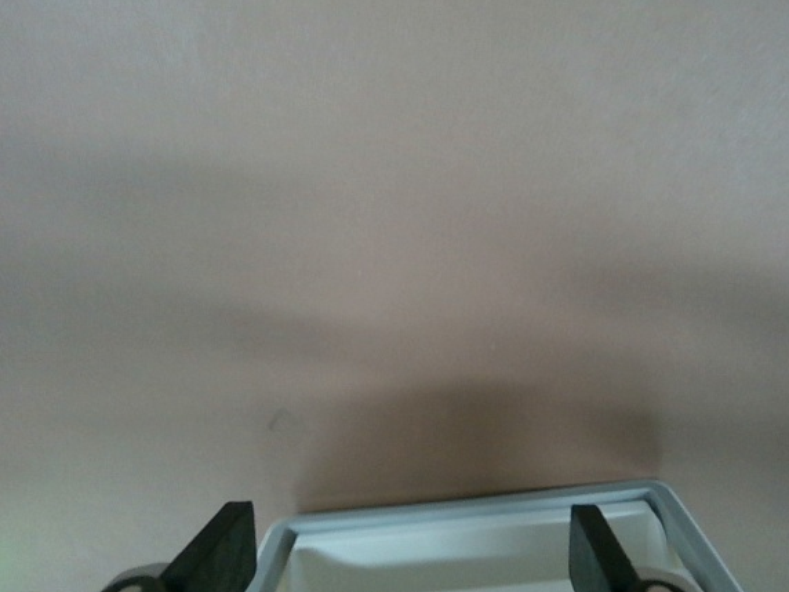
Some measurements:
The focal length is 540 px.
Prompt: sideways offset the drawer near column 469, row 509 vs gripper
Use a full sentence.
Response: Seen from the wrist camera, the drawer near column 469, row 509 is offset from the fingertips by 2.7 centimetres to the right.

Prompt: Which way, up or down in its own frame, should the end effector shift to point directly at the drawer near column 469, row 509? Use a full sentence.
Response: In the gripper frame, pointing straight at the drawer near column 469, row 509 requires the gripper to move down.

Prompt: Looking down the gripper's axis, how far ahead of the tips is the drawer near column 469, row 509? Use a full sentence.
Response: The fingertips would come level with the drawer near column 469, row 509 after a forward move of 20.1 centimetres.

